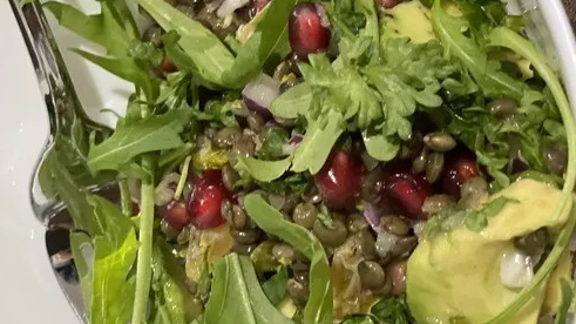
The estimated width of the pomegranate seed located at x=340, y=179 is one centimetre.
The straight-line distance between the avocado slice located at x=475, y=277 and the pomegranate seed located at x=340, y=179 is three centimetres.
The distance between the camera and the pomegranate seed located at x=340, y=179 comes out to twenty-seven centimetres.
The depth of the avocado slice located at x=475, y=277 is twenty-six centimetres.
